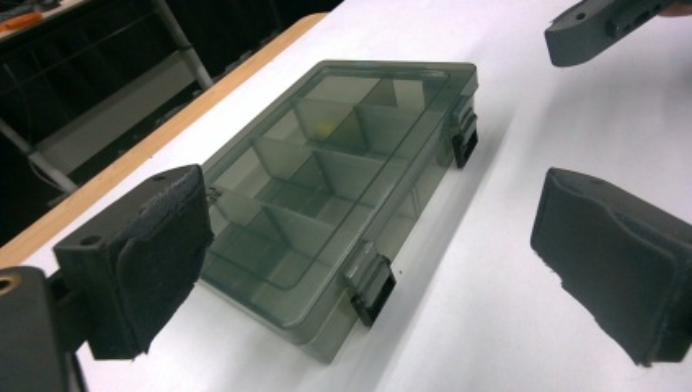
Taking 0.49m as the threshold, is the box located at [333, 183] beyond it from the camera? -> no
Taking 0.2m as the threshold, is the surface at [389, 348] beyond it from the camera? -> no
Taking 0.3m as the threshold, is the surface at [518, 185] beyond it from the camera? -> no
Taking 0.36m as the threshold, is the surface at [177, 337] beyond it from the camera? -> no
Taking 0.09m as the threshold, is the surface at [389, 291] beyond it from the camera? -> yes
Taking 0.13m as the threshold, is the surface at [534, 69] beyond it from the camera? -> yes
